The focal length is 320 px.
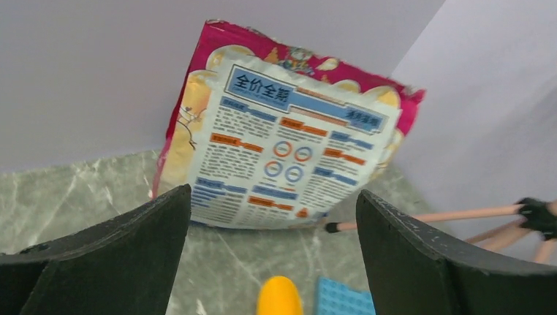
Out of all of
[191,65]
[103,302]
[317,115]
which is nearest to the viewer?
[103,302]

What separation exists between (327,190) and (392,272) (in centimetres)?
36.2

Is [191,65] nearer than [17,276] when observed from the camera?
No

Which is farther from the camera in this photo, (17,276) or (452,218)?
(452,218)

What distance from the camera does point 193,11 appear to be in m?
0.425

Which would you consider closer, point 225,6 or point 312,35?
point 225,6

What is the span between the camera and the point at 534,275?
0.042 meters

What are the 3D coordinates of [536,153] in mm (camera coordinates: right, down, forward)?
(515, -7, 611)

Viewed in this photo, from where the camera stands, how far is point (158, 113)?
522mm

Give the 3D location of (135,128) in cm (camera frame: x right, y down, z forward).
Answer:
(-23.3, -4.7, 51.9)

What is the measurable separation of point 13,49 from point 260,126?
0.930 ft

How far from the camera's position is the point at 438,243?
0.276 ft

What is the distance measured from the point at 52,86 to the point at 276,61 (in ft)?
0.938

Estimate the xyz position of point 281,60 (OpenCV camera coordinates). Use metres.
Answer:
(0.003, -0.109, 0.352)

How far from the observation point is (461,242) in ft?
0.288

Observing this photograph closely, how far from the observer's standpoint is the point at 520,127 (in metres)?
0.625

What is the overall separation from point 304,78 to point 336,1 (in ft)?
0.862

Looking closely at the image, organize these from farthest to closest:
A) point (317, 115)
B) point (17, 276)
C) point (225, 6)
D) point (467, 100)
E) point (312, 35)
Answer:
point (467, 100), point (312, 35), point (225, 6), point (317, 115), point (17, 276)

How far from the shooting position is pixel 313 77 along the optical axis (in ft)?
1.227

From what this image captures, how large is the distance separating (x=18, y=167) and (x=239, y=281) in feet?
1.163

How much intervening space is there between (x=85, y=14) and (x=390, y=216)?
1.328ft

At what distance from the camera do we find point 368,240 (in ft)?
0.416

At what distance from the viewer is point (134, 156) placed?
543 millimetres
